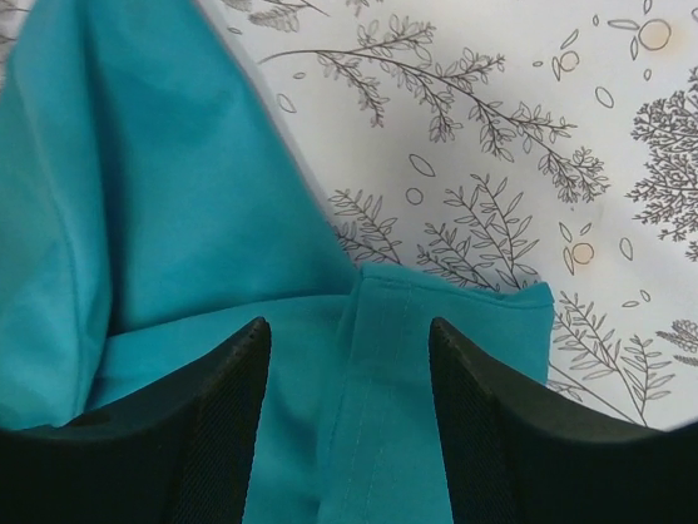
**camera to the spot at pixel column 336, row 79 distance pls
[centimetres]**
Looks like 17.8 centimetres.

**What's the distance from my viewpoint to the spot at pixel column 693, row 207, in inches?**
That's 6.3 inches.

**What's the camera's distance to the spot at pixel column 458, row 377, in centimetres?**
10.5 centimetres or so.

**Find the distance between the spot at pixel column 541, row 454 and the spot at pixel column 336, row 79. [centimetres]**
It comes to 15.2 centimetres.

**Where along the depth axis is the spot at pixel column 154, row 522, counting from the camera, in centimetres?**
The camera is 6.6 centimetres from the spot at pixel column 154, row 522.

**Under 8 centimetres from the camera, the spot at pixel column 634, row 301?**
no

